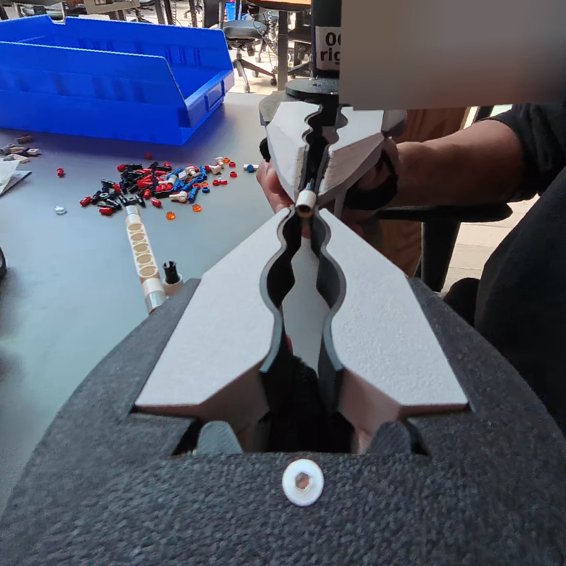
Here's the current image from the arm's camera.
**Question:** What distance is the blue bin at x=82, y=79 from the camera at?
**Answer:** around 36.9 centimeters

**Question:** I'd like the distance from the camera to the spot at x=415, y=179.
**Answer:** around 30.6 centimeters

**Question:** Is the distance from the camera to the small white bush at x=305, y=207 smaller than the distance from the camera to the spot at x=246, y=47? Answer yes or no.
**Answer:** yes

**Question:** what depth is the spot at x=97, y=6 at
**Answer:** around 265.5 centimeters

